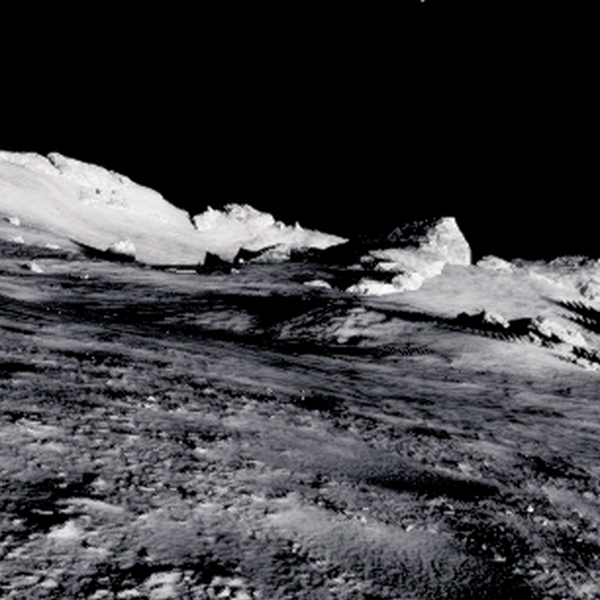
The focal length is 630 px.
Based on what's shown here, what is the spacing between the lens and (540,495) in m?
4.28

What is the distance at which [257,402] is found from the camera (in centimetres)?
507

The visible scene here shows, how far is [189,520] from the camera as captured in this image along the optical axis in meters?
2.01

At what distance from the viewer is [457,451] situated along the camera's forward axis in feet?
17.4

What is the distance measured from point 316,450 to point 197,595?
2.27 metres

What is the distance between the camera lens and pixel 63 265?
44.8 metres

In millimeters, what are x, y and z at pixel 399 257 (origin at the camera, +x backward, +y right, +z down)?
(-71379, 10171, -3966)

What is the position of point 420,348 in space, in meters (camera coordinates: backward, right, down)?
(-27.86, 5.00, 2.24)

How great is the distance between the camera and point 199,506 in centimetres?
217

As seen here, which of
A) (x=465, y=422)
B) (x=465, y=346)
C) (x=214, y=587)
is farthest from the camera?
(x=465, y=346)

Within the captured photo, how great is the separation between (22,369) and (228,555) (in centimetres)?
253

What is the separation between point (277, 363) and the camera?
10684 millimetres

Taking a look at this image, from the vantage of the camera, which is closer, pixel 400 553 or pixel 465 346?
pixel 400 553

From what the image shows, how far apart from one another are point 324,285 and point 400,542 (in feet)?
177

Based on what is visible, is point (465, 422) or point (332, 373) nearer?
point (465, 422)

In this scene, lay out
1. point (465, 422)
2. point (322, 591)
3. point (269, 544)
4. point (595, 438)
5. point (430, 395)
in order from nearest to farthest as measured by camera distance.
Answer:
point (322, 591) < point (269, 544) < point (465, 422) < point (595, 438) < point (430, 395)

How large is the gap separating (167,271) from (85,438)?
52.5 meters

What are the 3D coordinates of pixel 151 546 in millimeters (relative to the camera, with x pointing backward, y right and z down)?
(-1731, -437, 730)

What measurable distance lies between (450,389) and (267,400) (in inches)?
445

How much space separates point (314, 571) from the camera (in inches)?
74.6

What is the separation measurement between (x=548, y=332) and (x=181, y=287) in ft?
74.3

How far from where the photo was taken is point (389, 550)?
90.3 inches

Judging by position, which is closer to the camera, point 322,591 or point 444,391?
point 322,591
